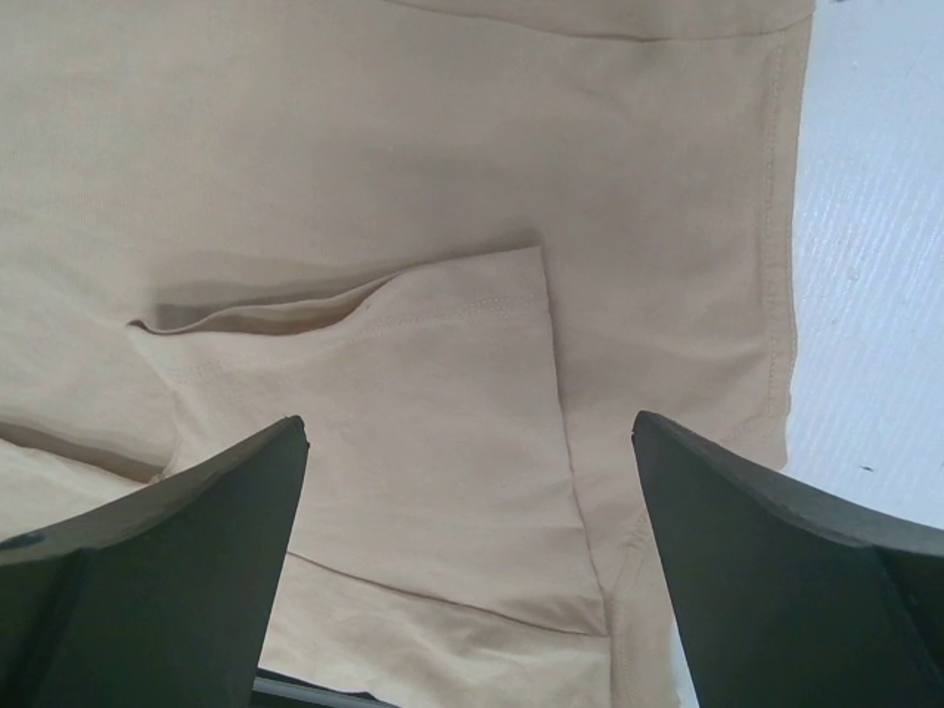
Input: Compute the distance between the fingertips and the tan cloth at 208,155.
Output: Approx. 0.160 m
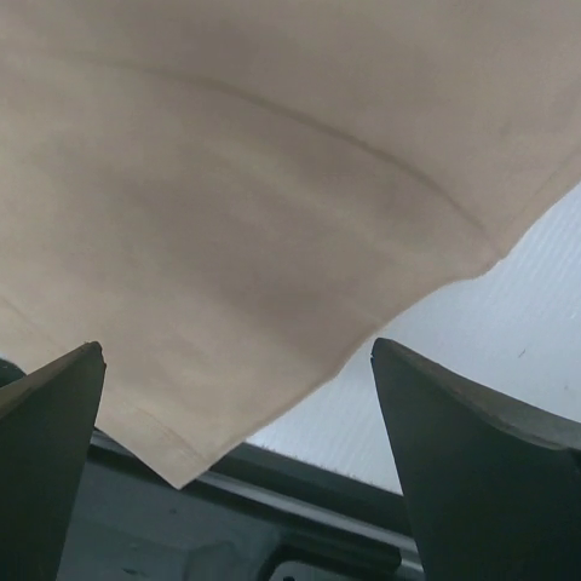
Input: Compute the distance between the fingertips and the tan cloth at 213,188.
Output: Approx. 0.065 m
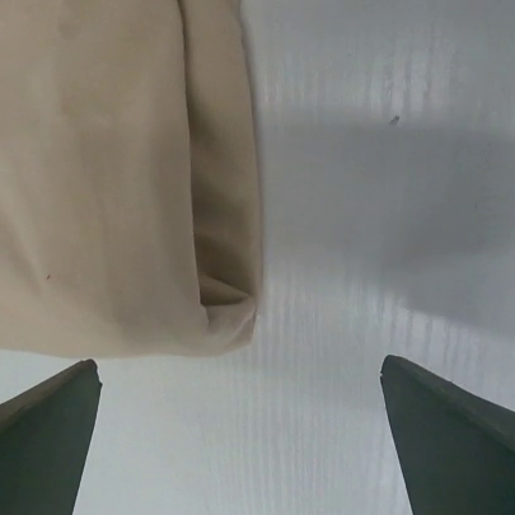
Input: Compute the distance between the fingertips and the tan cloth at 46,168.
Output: Approx. 0.105 m
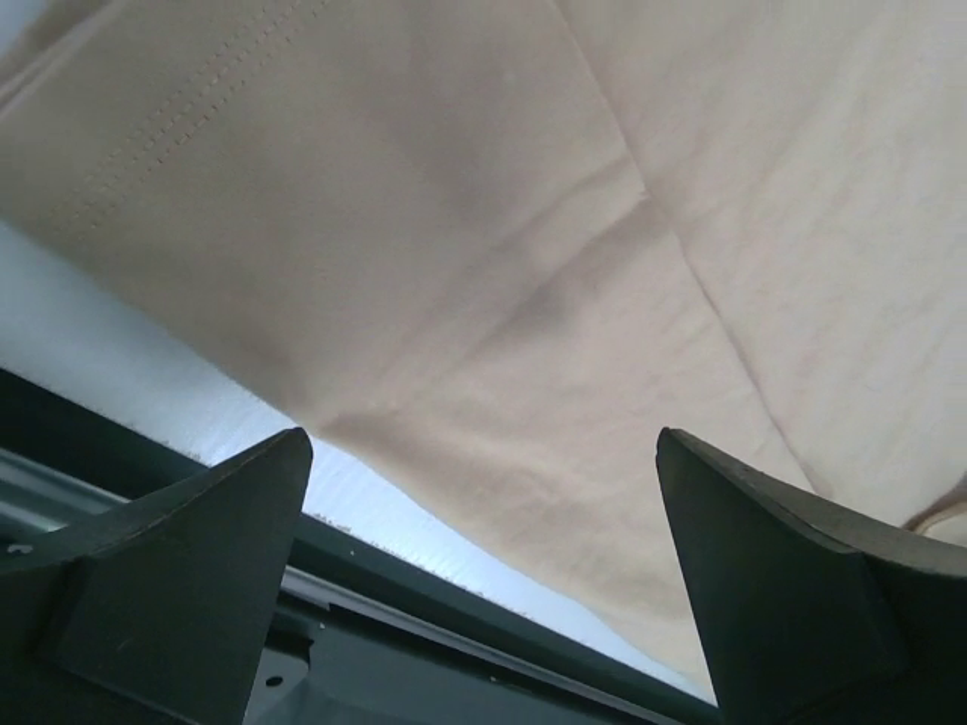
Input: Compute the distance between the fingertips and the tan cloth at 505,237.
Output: Approx. 0.054 m
